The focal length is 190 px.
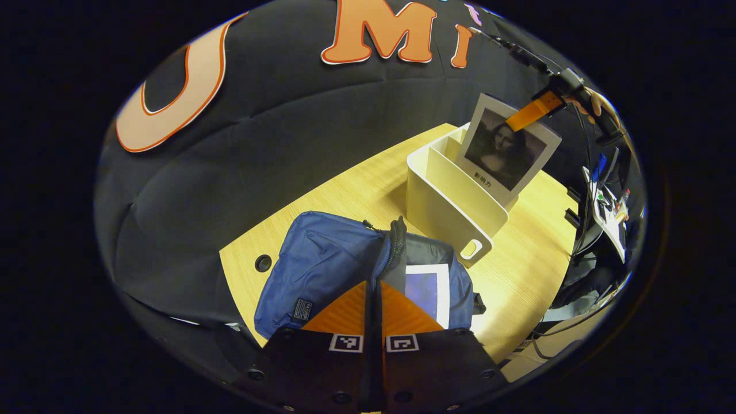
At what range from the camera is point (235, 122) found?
0.23 meters

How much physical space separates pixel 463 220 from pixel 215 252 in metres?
0.66

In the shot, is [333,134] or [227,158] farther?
[333,134]

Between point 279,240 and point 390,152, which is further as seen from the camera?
point 390,152

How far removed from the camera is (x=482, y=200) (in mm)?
326

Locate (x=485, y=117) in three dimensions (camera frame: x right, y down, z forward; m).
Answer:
(0.209, -0.185, 0.237)

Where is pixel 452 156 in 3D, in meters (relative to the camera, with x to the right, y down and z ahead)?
(0.216, -0.154, 0.418)

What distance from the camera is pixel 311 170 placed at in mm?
481

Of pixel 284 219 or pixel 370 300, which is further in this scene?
pixel 284 219

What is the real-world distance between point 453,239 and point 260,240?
0.49m

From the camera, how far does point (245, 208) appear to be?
1.329ft

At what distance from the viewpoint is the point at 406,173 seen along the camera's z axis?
571 millimetres

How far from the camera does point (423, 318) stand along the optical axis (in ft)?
0.28

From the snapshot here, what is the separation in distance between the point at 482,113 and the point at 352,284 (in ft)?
1.38

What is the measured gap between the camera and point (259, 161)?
0.34m

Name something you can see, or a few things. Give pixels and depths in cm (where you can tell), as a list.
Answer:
- wooden table (529, 259)
- schoolbag (328, 259): 32.4 cm
- blue cover (428, 290)

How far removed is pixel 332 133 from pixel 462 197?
1.181 ft

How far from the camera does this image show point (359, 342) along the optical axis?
6.1cm
